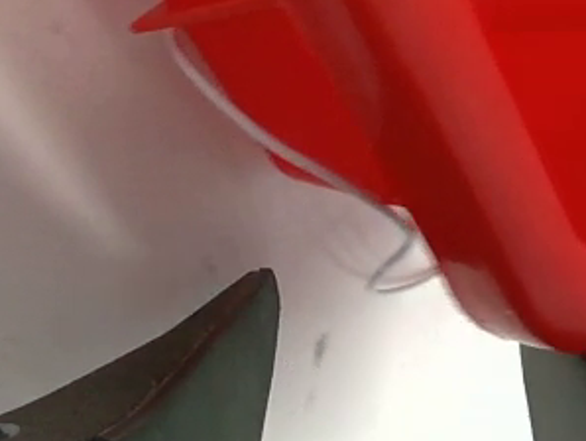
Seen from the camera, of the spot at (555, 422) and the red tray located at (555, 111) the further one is the red tray located at (555, 111).
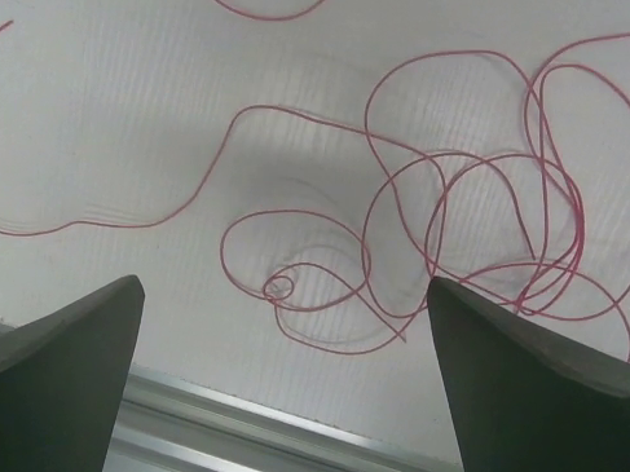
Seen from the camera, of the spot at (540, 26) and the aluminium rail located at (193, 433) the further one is the aluminium rail located at (193, 433).
